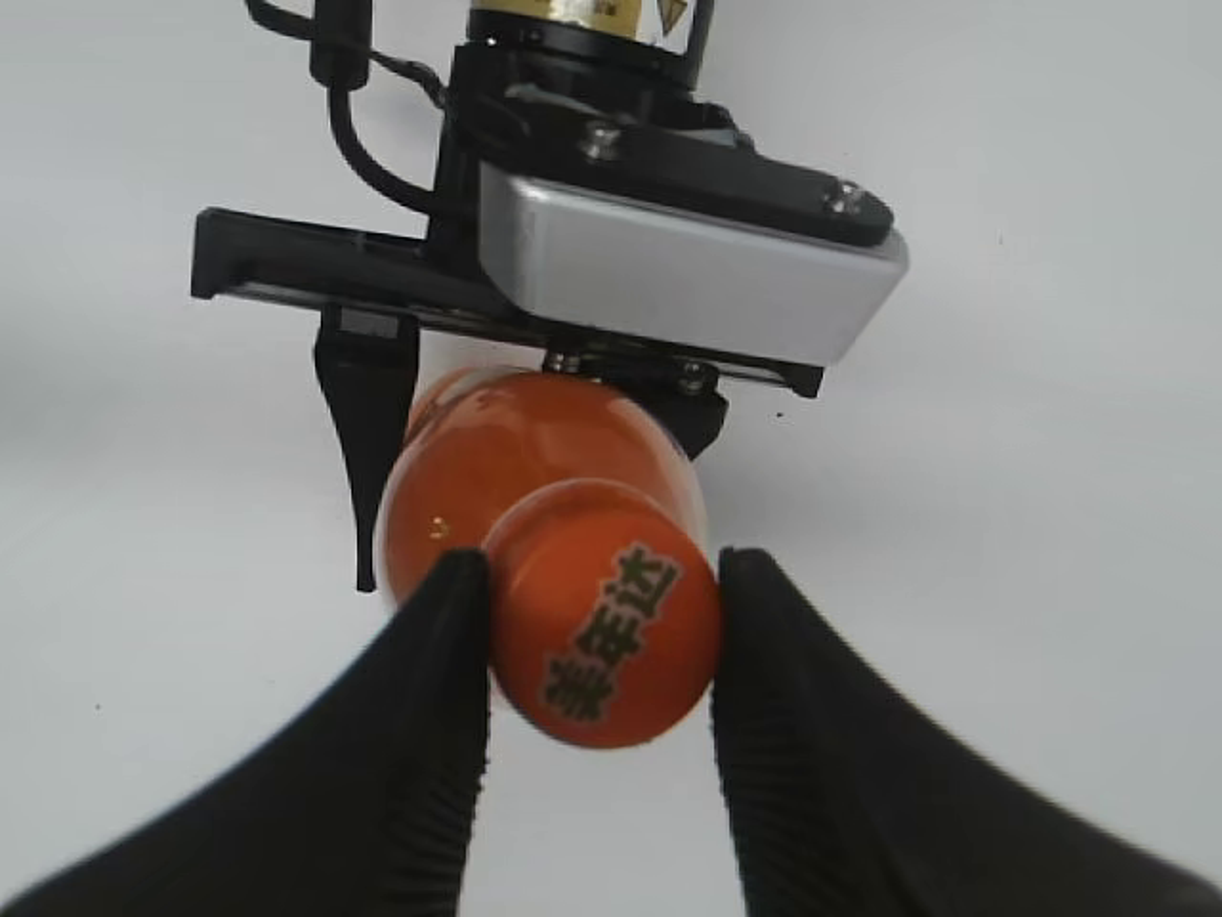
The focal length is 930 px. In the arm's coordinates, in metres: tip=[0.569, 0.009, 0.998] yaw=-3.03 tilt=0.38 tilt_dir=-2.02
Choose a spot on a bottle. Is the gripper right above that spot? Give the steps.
Bottle: at (541, 469)
Going straight down, the gripper lands at: (606, 621)
Error right in the image ≈ -0.002 m
Error up in the image ≈ 0.014 m
Image right, in the arm's axes = (cos(yaw), sin(yaw)) = (cos(-3.03), sin(-3.03)) = (-0.994, -0.111)
Image up, in the arm's axes = (-sin(yaw), cos(yaw)) = (0.111, -0.994)
Move = error right × image right + error up × image up = -0.002 × (-0.994, -0.111) + 0.014 × (0.111, -0.994) = (0.004, -0.014) m
New position = tip + move = (0.569, 0.009) + (0.004, -0.014) = (0.573, -0.005) m
Distance to move = √(0.004² + (-0.014)²) = 0.015 m
Lined up (within 0.02 m)? 0.015 < 0.02, so yes
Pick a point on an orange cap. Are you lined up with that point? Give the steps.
Orange cap: at (604, 593)
Going straight down, the gripper lands at: (606, 621)
Error right in the image ≈ -0.002 m
Error up in the image ≈ 0.006 m
Image right, in the arm's axes = (cos(yaw), sin(yaw)) = (cos(-3.03), sin(-3.03)) = (-0.994, -0.111)
Image up, in the arm's axes = (-sin(yaw), cos(yaw)) = (0.111, -0.994)
Move = error right × image right + error up × image up = -0.002 × (-0.994, -0.111) + 0.006 × (0.111, -0.994) = (0.003, -0.006) m
New position = tip + move = (0.569, 0.009) + (0.003, -0.006) = (0.572, 0.003) m
Distance to move = √(0.003² + (-0.006)²) = 0.007 m
Lined up (within 0.02 m)? 0.007 < 0.02, so yes
